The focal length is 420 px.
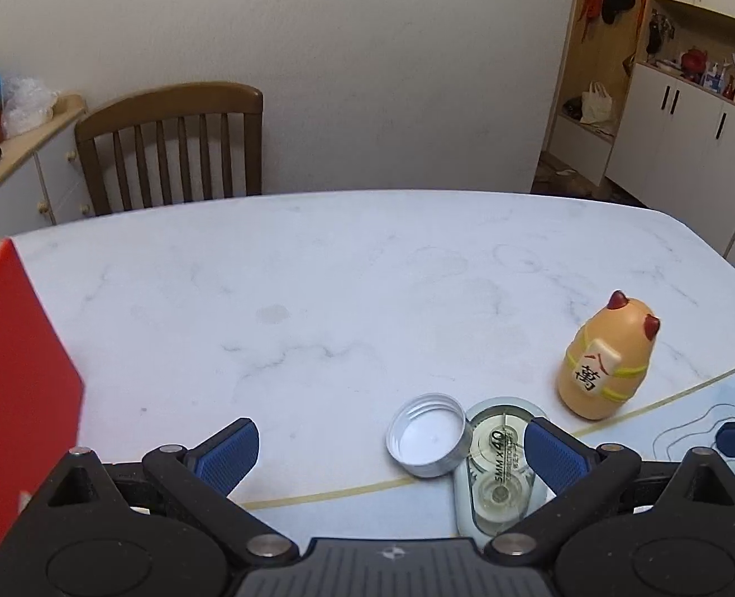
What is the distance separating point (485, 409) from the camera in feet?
0.66

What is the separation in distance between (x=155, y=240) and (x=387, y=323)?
22.3 cm

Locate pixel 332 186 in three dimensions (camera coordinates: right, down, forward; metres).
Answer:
(-0.098, -0.304, 1.106)

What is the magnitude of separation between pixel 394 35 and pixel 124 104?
651 millimetres

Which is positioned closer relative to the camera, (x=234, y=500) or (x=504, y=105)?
(x=234, y=500)

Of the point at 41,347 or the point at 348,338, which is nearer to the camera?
the point at 41,347

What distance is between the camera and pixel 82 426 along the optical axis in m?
0.19

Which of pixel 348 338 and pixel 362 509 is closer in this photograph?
pixel 362 509

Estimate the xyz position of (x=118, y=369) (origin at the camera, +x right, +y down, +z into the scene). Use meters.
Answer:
(-0.156, 0.042, 0.225)

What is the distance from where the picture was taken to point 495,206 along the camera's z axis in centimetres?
41.7

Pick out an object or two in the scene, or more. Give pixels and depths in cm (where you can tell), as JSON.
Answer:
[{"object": "pale green correction tape dispenser", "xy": [495, 479], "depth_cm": 17.1}, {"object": "silver screw lid", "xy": [425, 435], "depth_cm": 20.2}, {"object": "red box", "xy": [0, 396]}, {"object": "orange cat figurine", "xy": [609, 363], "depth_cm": 18.5}, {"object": "wooden chair", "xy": [184, 101], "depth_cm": 79.1}]

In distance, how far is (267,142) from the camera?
38.79 inches

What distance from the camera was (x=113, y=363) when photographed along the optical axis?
22.9 centimetres

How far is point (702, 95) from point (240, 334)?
2.35 m

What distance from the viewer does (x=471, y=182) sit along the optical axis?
3.961 ft

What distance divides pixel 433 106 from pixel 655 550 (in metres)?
1.14

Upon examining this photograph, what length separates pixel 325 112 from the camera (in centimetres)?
97.5

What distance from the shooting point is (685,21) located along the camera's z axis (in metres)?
1.50
